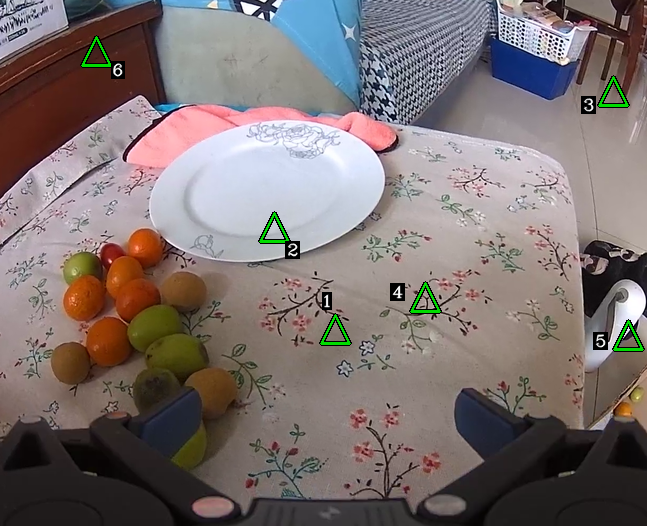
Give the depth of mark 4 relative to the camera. 258 millimeters
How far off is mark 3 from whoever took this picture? 1746 millimeters
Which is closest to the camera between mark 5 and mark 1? Mark 1
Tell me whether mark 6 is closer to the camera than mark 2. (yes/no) No
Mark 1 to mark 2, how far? 106 millimeters
